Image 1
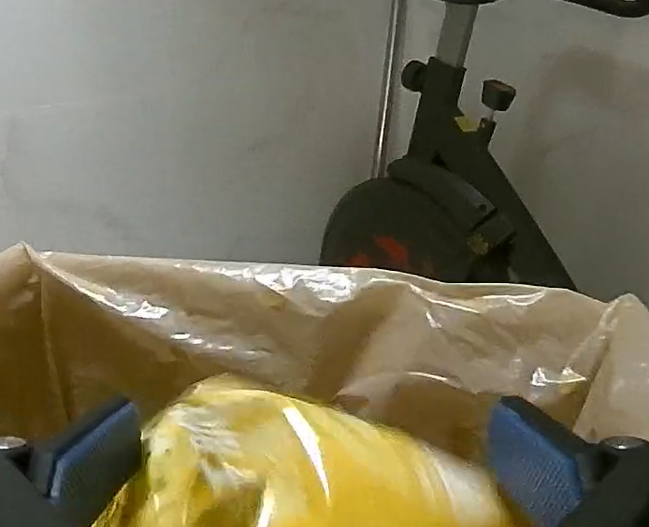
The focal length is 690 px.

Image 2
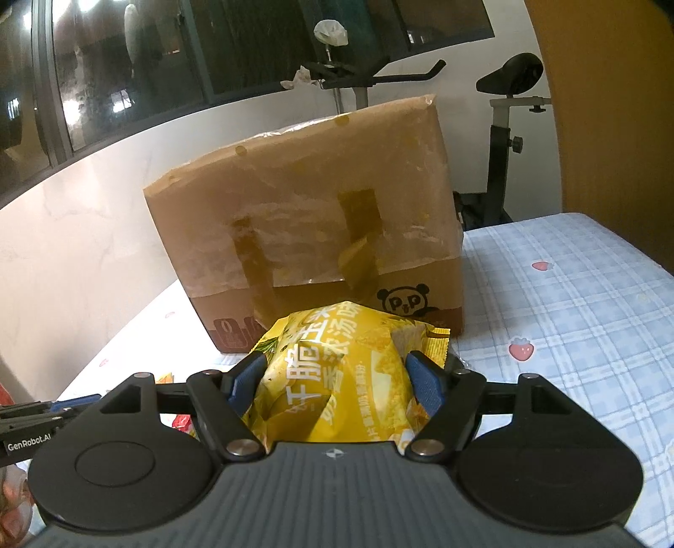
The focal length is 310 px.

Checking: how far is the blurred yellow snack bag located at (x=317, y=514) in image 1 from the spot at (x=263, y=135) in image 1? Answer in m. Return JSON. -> {"estimate_m": 1.29}
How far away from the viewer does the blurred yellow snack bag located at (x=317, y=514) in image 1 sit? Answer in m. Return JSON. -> {"estimate_m": 0.11}
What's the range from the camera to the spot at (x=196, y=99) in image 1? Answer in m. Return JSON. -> {"estimate_m": 1.25}
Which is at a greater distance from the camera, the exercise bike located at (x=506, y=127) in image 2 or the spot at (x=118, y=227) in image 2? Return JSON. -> {"estimate": "spot at (x=118, y=227) in image 2"}
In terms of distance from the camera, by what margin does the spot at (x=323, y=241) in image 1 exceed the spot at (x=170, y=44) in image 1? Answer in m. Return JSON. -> {"estimate_m": 0.25}
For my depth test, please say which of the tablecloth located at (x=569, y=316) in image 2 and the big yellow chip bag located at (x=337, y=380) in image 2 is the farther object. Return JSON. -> {"estimate": "tablecloth"}
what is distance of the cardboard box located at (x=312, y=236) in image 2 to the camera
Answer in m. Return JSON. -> {"estimate_m": 0.27}
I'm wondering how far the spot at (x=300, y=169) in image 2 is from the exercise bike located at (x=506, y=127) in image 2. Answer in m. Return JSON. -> {"estimate_m": 0.87}
